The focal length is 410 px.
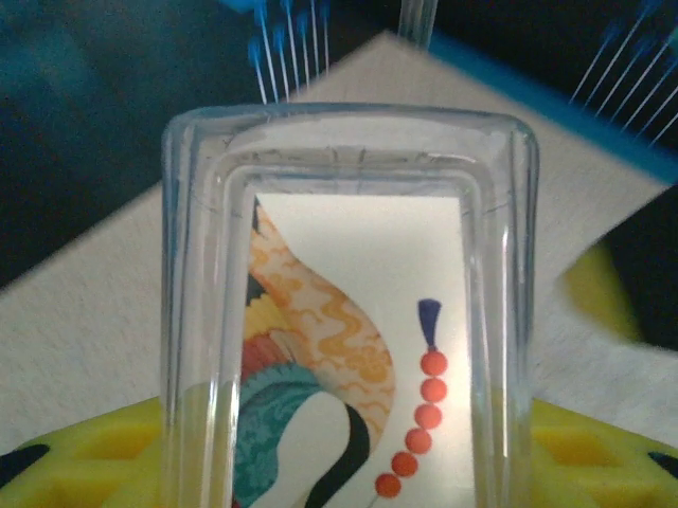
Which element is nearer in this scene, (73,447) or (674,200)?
(73,447)

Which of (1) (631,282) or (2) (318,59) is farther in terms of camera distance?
(2) (318,59)

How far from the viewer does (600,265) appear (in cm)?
13.8

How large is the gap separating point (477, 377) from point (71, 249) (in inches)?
18.80

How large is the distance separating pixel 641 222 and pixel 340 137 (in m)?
0.111

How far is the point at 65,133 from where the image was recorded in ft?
1.183

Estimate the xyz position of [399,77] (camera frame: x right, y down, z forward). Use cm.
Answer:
(8.3, -24.0, 56.1)

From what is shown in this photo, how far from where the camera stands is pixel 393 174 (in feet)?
0.218

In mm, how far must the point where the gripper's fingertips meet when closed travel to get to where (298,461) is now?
35

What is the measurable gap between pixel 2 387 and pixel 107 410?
100mm

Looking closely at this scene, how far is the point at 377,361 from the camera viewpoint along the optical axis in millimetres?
62

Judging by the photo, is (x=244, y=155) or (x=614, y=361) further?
(x=614, y=361)

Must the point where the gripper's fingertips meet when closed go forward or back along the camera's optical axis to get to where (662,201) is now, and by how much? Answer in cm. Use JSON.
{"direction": "forward", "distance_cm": 2.7}

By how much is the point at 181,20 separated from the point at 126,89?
8.1 centimetres

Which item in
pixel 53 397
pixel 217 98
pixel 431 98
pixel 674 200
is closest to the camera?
pixel 674 200

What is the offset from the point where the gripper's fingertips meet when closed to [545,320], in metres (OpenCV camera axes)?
(0.193, 0.029, 0.294)

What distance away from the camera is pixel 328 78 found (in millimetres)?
561

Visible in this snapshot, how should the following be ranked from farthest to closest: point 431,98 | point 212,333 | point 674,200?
point 431,98, point 674,200, point 212,333

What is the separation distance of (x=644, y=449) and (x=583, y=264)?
0.096m

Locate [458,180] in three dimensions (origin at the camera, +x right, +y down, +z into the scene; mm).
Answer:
(19, -12, 66)

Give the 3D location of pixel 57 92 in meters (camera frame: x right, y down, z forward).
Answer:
(-0.232, -0.133, 0.336)

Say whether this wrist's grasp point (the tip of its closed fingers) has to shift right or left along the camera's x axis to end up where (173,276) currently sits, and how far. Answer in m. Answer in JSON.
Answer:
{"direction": "left", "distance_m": 0.026}

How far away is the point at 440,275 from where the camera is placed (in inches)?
2.53

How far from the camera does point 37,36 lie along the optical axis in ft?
0.999

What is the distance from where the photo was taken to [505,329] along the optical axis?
0.064 metres

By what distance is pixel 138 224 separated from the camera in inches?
17.52

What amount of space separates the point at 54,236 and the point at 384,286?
45.7 centimetres
